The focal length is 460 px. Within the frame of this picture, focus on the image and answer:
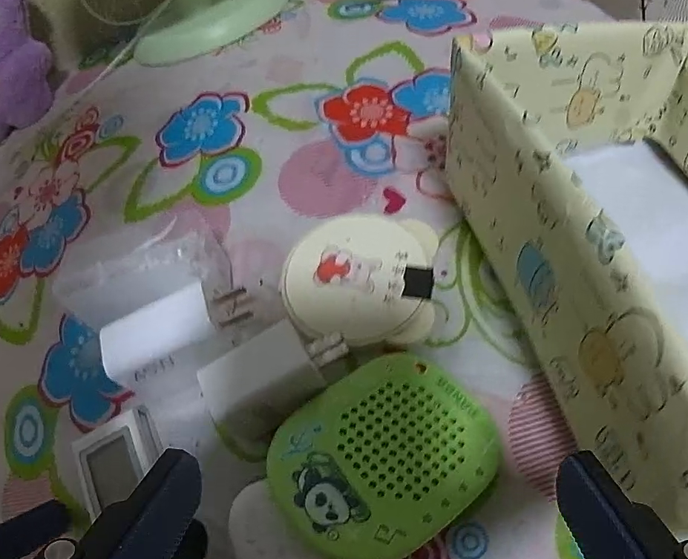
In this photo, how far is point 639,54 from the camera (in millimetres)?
177

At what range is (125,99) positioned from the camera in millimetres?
373

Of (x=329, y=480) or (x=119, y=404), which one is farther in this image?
(x=119, y=404)

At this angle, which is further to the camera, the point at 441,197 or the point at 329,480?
the point at 441,197

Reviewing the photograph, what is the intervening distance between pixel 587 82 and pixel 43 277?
14.07 inches

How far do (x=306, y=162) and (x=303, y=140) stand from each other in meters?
0.021

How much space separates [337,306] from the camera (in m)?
0.216

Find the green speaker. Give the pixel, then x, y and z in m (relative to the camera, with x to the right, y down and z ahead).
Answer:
(382, 459), at (0.014, 0.069, 0.166)

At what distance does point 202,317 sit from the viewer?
183 mm

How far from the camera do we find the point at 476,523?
0.164m

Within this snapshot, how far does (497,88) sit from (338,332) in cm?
11.8

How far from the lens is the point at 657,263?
19.8 cm

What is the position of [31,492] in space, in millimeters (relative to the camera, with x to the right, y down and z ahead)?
(-187, 117, 200)

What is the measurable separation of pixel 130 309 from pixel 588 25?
258 millimetres

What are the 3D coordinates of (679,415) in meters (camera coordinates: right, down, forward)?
(0.087, 0.033, 0.092)

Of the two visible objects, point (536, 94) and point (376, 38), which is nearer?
point (536, 94)

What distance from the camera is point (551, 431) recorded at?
0.580ft

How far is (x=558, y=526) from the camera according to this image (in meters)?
0.155
